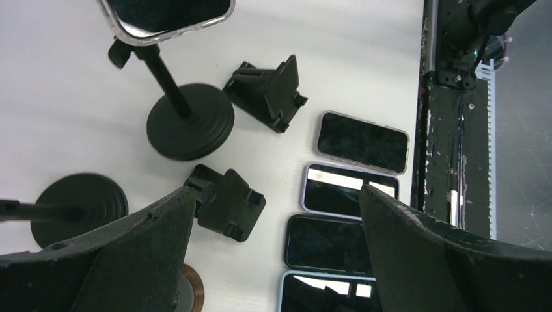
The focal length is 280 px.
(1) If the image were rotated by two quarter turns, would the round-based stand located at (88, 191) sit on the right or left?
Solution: right
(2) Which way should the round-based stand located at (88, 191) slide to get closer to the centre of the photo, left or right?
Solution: right
